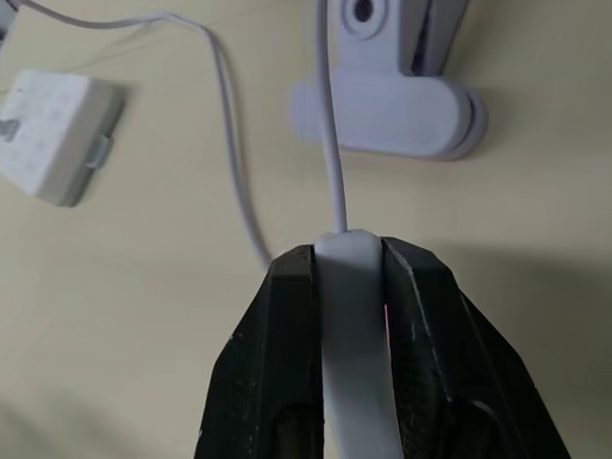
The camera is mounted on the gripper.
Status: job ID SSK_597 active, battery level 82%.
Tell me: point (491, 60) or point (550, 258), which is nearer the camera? point (550, 258)
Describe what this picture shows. A black gripper holds a white, elongated object attached to a thin cord above a pale yellowish surface, with a white boxy object and a pale plastic clip nearby.
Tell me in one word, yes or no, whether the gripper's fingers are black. Yes
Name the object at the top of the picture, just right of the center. It looks like a pale plastic clip with a rounded base.
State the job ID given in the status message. The job ID is SSK_597.
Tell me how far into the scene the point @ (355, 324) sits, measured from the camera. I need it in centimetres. 8.9
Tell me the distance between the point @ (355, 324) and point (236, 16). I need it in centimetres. 22.5
